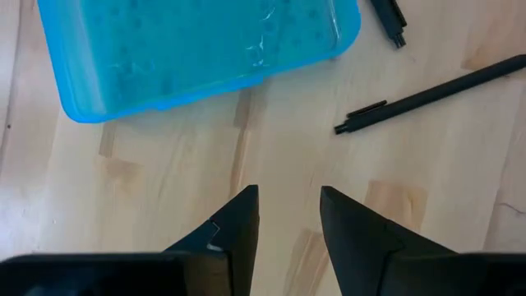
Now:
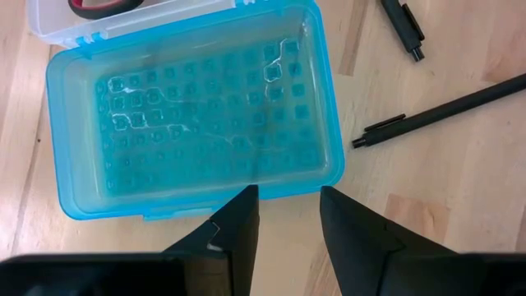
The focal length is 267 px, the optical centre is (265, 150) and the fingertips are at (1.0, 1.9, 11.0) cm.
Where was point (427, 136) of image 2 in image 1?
[407, 122]
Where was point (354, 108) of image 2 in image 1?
[336, 95]
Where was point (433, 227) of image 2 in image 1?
[411, 212]
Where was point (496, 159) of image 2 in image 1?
[472, 146]
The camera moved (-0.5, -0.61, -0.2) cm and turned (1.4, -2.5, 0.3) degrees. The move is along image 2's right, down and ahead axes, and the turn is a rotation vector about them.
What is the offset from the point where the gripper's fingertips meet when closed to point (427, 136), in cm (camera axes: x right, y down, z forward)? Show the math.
Match in image 1: (407, 122)
Lens distortion: small
With the camera's turn undone = (407, 122) rotated by (-1.4, 2.5, -0.3) degrees = (422, 127)
Shift in y = 127 - 136 = -9 px, too small to triangulate
Depth ≈ 19.1 cm
Right of the camera = (x - centre x) * depth / focal length = (427 - 265) * 19.1 / 267 = 11.6 cm
Down from the camera = (y - centre y) * depth / focal length = (136 - 150) * 19.1 / 267 = -1.0 cm
Offset = (right, down, depth) - fingertips = (11.6, -1.0, 19.1) - (1.0, 1.9, 11.0) = (10.6, -2.9, 8.1) cm
Between the fingers? no
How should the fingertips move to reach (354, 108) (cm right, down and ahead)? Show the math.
Match in image 1: (336, 95)
Lens distortion: small
With the camera's turn undone = (336, 95) rotated by (-1.4, 2.5, -0.3) degrees = (348, 101)
Shift in y = 101 - 108 = -7 px, too small to triangulate
Depth ≈ 20.1 cm
Right of the camera = (x - centre x) * depth / focal length = (354 - 265) * 20.1 / 267 = 6.7 cm
Down from the camera = (y - centre y) * depth / focal length = (108 - 150) * 20.1 / 267 = -3.2 cm
Offset = (right, down, depth) - fingertips = (6.7, -3.2, 20.1) - (1.0, 1.9, 11.0) = (5.7, -5.1, 9.1) cm
Between the fingers? no
